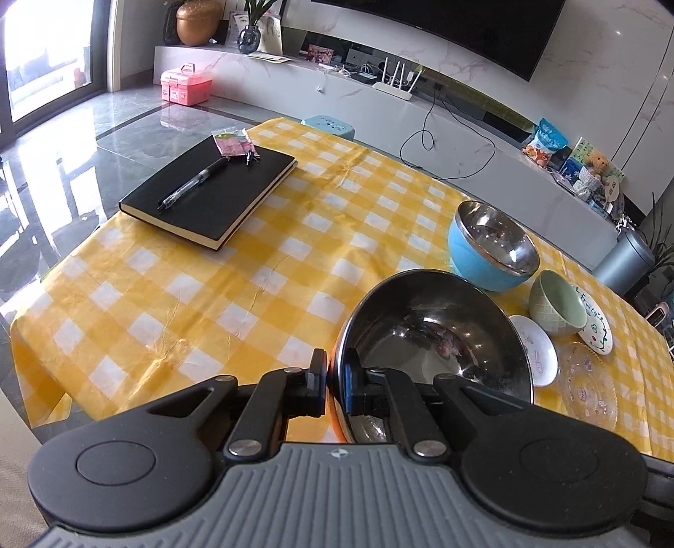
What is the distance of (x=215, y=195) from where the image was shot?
0.32m

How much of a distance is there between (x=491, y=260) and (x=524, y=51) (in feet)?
4.70

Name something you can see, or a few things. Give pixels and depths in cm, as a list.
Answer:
- yellow checked tablecloth (236, 295): 27.1 cm
- large steel bowl (434, 337): 18.2 cm
- black notebook (211, 194): 31.6 cm

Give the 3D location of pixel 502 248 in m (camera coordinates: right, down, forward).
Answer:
(0.212, -0.042, 0.365)

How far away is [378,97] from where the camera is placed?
1291 millimetres

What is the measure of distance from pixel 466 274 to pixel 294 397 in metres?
0.30

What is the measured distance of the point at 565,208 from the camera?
1.27 metres

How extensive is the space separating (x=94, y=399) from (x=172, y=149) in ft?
4.09

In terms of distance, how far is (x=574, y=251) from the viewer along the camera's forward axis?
4.510 feet

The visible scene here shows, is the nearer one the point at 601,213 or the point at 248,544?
the point at 248,544

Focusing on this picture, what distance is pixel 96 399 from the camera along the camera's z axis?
6.82 inches

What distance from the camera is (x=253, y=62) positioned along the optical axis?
4.395ft

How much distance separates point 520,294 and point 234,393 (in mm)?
410

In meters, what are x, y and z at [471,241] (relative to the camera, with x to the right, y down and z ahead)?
(0.141, -0.042, 0.312)

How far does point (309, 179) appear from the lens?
1.386ft

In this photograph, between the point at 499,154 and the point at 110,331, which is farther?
the point at 499,154

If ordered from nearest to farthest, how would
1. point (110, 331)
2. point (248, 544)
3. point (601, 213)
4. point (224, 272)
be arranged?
1. point (248, 544)
2. point (110, 331)
3. point (224, 272)
4. point (601, 213)

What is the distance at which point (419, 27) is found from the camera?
109.7 centimetres
